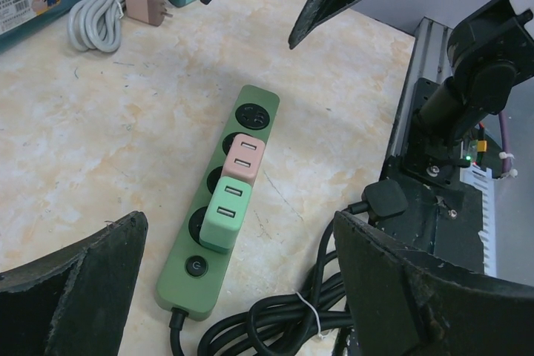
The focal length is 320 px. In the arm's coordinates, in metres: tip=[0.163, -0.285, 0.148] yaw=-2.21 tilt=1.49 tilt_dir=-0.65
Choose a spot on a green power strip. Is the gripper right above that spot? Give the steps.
Green power strip: at (195, 267)
Where the gripper would land: (216, 288)
Gap right in the picture ≈ -0.017 m
Gap up in the picture ≈ 0.015 m
Picture right, in the arm's axes = (cos(yaw), sin(yaw)) = (cos(-2.21), sin(-2.21)) = (-0.597, -0.803)
Picture up, in the arm's axes = (-sin(yaw), cos(yaw)) = (0.803, -0.597)
Move = gap right · picture right + gap up · picture up = -0.017 · (-0.597, -0.803) + 0.015 · (0.803, -0.597) = (0.022, 0.005) m
Goal = tip + move = (0.163, -0.285) + (0.022, 0.005) = (0.185, -0.280) m
Length of the move = √(0.022² + 0.005²) = 0.023 m
Lined up (within 0.02 m)? 0.023 ≥ 0.02, so no
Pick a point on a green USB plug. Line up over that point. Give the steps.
Green USB plug: at (228, 205)
Where the gripper would land: (216, 288)
Gap right in the picture ≈ 0.000 m
Gap up in the picture ≈ 0.041 m
Picture right, in the arm's axes = (cos(yaw), sin(yaw)) = (cos(-2.21), sin(-2.21)) = (-0.597, -0.803)
Picture up, in the arm's axes = (-sin(yaw), cos(yaw)) = (0.803, -0.597)
Move = gap right · picture right + gap up · picture up = 0.000 · (-0.597, -0.803) + 0.041 · (0.803, -0.597) = (0.033, -0.024) m
Goal = tip + move = (0.163, -0.285) + (0.033, -0.024) = (0.196, -0.309) m
Length of the move = √(0.033² + (-0.024)²) = 0.041 m
Lined up to begin with (within 0.02 m)? 0.041 ≥ 0.02, so no
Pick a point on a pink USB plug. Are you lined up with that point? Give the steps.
Pink USB plug: at (243, 159)
Where the gripper would land: (216, 288)
Gap right in the picture ≈ 0.012 m
Gap up in the picture ≈ 0.083 m
Picture right, in the arm's axes = (cos(yaw), sin(yaw)) = (cos(-2.21), sin(-2.21)) = (-0.597, -0.803)
Picture up, in the arm's axes = (-sin(yaw), cos(yaw)) = (0.803, -0.597)
Move = gap right · picture right + gap up · picture up = 0.012 · (-0.597, -0.803) + 0.083 · (0.803, -0.597) = (0.059, -0.059) m
Goal = tip + move = (0.163, -0.285) + (0.059, -0.059) = (0.222, -0.344) m
Length of the move = √(0.059² + (-0.059)²) = 0.083 m
Lined up (within 0.02 m)? 0.083 ≥ 0.02, so no
